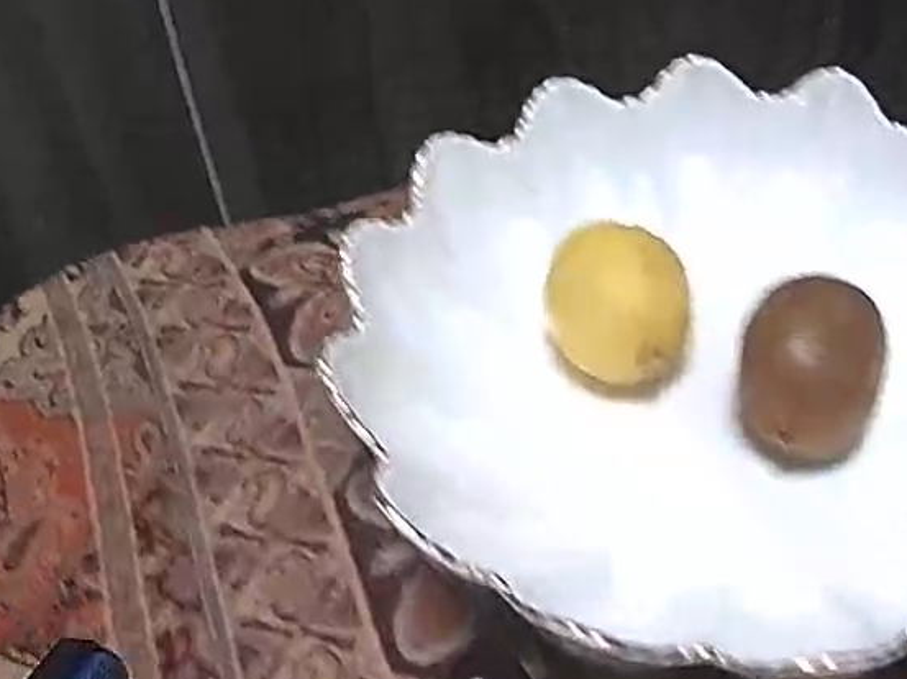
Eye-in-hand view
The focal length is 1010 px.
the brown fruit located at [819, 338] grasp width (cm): 4.7
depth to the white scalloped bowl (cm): 33.7
